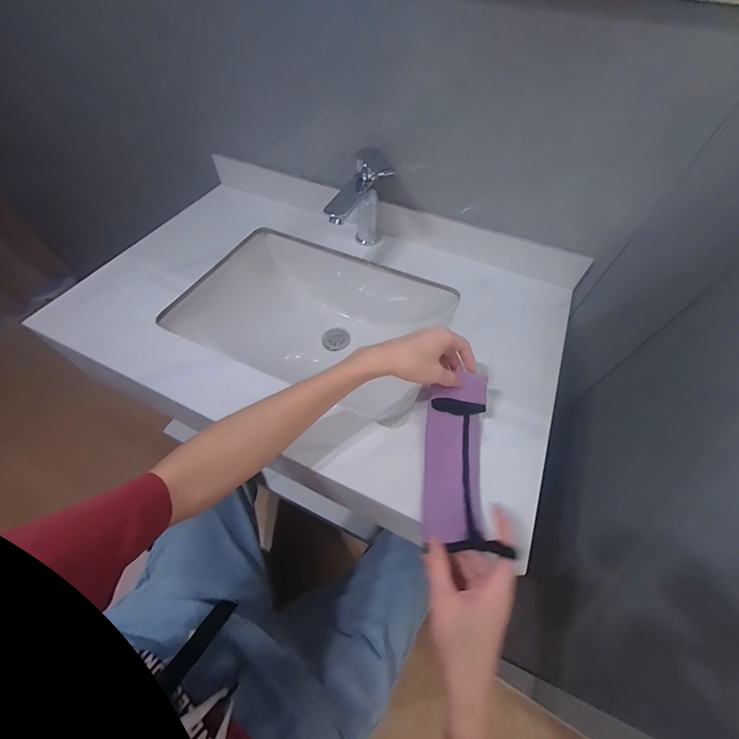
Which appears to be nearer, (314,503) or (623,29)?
(623,29)

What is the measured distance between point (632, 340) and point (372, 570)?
2.169 feet

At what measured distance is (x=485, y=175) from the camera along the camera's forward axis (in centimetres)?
60.4

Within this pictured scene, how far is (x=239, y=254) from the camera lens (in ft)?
2.131

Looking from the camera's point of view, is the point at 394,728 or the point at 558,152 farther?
the point at 394,728

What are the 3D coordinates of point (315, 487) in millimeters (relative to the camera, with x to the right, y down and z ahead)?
(-90, 195, 535)

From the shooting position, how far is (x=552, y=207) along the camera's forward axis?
0.618 metres

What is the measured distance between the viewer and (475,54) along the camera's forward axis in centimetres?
47.9

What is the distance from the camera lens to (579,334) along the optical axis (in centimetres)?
69.4

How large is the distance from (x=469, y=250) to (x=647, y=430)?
43.7 centimetres

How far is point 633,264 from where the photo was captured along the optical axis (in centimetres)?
56.9

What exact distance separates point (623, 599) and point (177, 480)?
59.2 centimetres

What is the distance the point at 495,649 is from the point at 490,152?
70.9cm

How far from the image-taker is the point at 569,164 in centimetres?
57.6

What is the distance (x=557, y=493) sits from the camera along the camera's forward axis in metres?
0.707

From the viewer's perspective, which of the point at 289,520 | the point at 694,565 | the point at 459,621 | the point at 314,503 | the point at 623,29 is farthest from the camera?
the point at 289,520

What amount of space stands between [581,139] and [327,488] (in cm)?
73.7

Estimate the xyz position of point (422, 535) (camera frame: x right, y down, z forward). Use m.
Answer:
(0.058, 0.182, 0.355)

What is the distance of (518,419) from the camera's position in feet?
1.470

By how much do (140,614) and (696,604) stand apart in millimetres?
725

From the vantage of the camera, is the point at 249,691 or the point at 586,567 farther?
the point at 586,567

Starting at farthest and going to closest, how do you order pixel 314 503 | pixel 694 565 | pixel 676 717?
pixel 314 503
pixel 694 565
pixel 676 717

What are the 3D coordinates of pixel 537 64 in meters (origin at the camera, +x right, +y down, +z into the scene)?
(0.261, -0.473, 0.501)
